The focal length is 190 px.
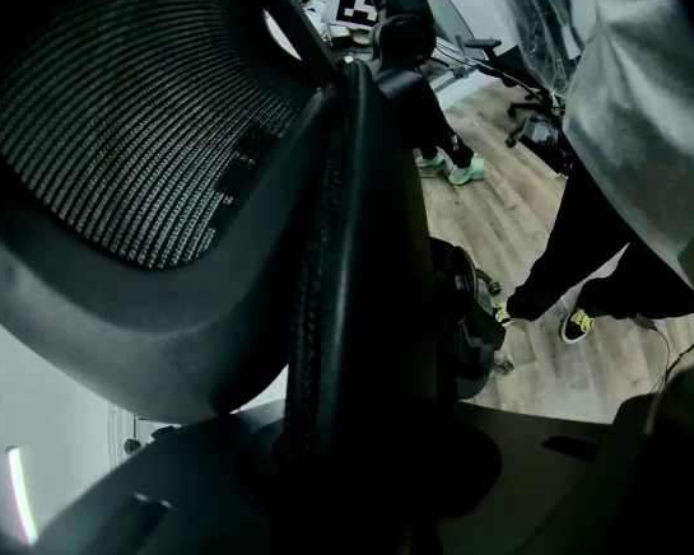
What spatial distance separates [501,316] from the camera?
678 mm

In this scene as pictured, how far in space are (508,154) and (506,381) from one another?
52.50 inches

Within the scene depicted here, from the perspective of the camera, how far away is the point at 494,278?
2.638 feet

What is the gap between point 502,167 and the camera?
2.966 feet

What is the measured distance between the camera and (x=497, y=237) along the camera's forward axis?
84.4 centimetres

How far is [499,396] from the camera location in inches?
23.66

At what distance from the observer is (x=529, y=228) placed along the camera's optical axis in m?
0.724

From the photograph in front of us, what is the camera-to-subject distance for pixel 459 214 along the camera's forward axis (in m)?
1.061

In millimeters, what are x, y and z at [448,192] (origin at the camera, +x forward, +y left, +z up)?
(1165, -685, 593)

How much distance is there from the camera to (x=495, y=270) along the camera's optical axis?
80.8cm

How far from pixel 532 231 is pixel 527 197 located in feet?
0.699

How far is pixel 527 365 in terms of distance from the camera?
565 mm

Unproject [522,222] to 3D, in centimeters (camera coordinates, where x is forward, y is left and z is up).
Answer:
(75.4, -89.5, 30.7)

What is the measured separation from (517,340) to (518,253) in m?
0.423

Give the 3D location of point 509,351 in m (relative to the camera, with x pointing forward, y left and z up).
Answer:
(0.644, -0.720, -0.322)
